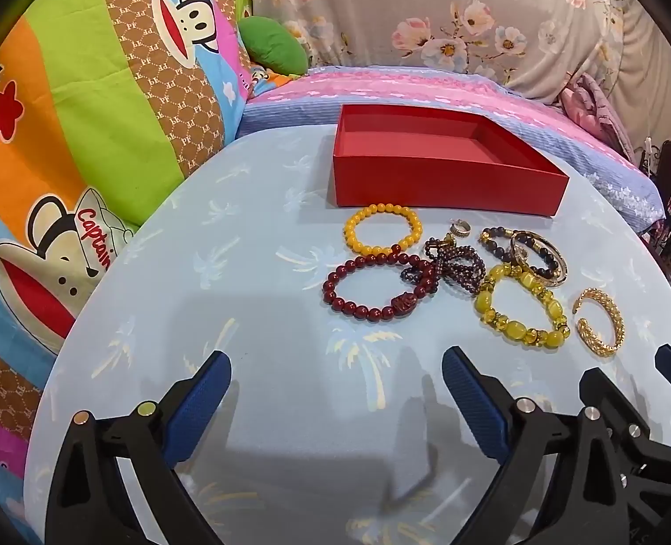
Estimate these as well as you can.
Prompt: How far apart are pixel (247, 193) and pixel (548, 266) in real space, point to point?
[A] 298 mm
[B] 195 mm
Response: [A] 298 mm

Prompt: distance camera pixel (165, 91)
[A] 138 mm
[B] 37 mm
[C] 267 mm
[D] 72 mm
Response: [C] 267 mm

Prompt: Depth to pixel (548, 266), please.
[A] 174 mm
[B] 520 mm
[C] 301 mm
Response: [A] 174 mm

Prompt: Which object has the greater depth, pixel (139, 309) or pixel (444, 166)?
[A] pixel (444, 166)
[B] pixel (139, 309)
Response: [A] pixel (444, 166)

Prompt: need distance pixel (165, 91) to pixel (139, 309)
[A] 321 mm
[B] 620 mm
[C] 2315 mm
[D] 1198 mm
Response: [A] 321 mm

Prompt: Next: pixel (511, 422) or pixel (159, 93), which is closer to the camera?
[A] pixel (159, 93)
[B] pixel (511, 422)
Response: [B] pixel (511, 422)

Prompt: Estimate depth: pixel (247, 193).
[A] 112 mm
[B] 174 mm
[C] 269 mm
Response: [C] 269 mm

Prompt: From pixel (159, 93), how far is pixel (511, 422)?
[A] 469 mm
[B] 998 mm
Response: [A] 469 mm

